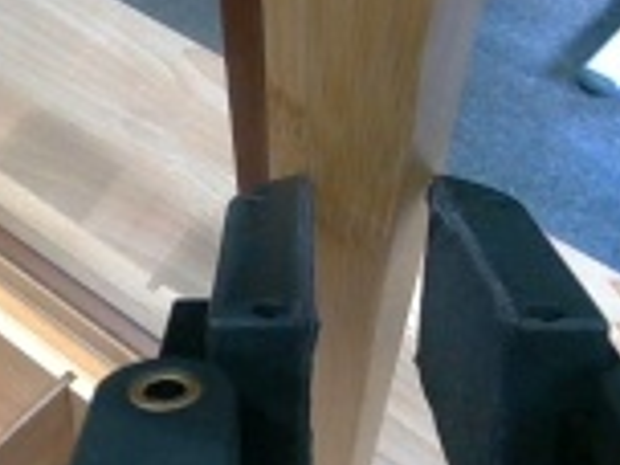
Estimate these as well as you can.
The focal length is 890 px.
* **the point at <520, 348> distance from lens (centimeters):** 8
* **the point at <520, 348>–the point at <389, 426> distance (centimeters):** 25
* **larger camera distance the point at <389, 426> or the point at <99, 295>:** point at <389, 426>
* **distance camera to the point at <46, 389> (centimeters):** 25
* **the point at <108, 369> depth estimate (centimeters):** 24
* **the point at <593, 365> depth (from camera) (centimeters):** 8
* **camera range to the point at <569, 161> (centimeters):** 136
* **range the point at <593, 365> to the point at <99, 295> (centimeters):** 19
